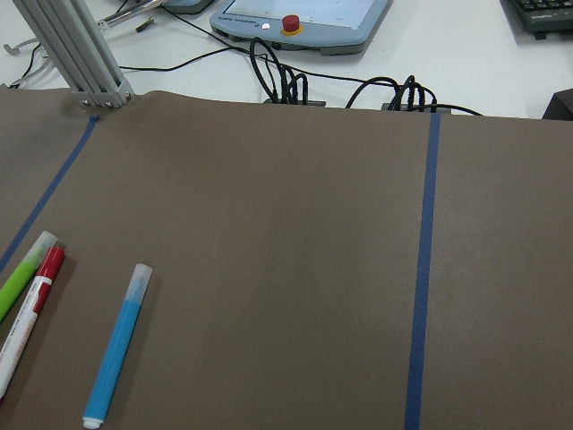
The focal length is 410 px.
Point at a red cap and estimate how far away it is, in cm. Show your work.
Pixel: (48, 269)
Opposite edges: (45, 276), (60, 247)
Size in pixels = sqrt((60 - 45)**2 + (276 - 247)**2) = 33 px
Physical size ~ 3.0 cm
Depth = focal length * physical size / size in pixels = 410 * 3.0 / 33 = 37.3 cm
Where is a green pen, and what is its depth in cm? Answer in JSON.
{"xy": [19, 279], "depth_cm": 38.5}
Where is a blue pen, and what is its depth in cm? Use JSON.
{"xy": [98, 403], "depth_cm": 31.2}
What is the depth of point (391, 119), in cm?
45.4
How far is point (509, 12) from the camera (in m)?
0.706
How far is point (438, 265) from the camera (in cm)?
35.1
